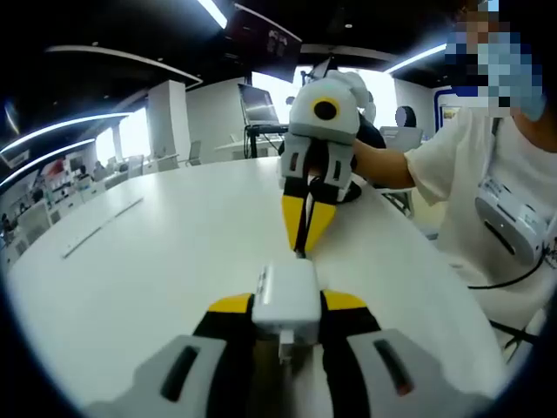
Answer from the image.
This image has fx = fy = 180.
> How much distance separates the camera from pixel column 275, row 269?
Looks like 4.1 inches.
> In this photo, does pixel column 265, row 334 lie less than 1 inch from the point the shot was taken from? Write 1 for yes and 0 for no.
0
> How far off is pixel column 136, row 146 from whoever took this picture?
About 153.8 inches.
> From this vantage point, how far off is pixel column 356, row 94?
Approximately 6.0 inches.
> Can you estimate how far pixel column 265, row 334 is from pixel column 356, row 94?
About 8.4 inches apart.
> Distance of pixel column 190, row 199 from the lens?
It's roughly 13.9 inches from the lens.
